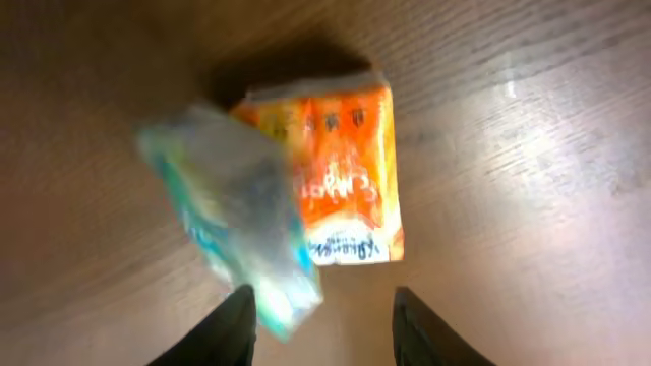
> To point the jaws dead-on at the orange packet located at [327, 116], how much should they move horizontally and vertically in the gripper frame, in centimetres?
right by 0.1, up by 4.5
> How far should I advance the hand so its fingertips are level with the orange packet located at [327, 116], in centimetres? Number only.
3.6
